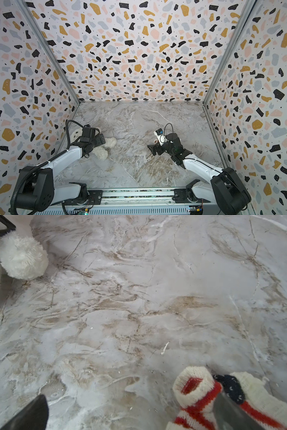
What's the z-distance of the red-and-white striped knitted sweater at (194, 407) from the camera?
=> About 6.6 in
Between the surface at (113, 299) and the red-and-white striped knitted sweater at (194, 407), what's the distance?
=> About 6.9 in
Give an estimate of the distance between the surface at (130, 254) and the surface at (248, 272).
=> About 7.7 in
